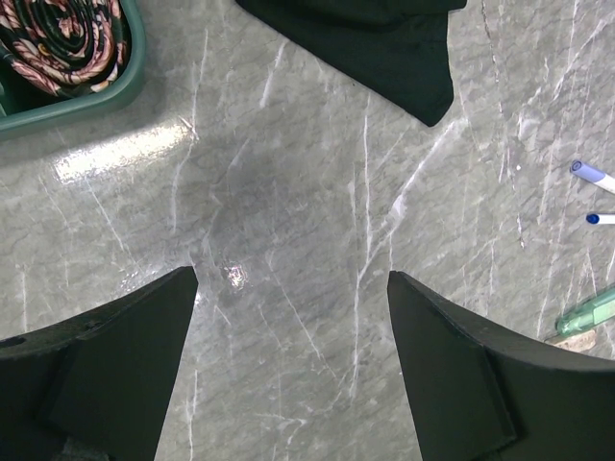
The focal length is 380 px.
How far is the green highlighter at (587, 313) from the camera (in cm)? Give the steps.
Real size ≈ 2.3 cm
Endpoints: (583, 304), (594, 325)
Apparent size = √((594 - 583)² + (325 - 304)²) = 24 px
Depth = focal length · real size / apparent size = 380 · 2.3 / 24 = 36.4 cm
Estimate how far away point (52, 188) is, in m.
0.229
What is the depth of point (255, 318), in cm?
28.4
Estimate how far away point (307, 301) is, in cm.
29.4
